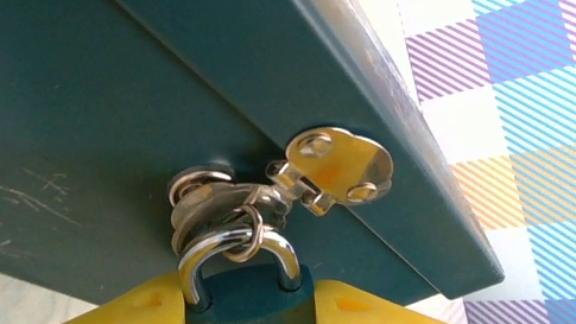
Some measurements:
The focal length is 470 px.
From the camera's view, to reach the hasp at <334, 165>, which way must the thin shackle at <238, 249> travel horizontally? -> right
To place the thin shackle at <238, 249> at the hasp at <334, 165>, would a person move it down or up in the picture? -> up
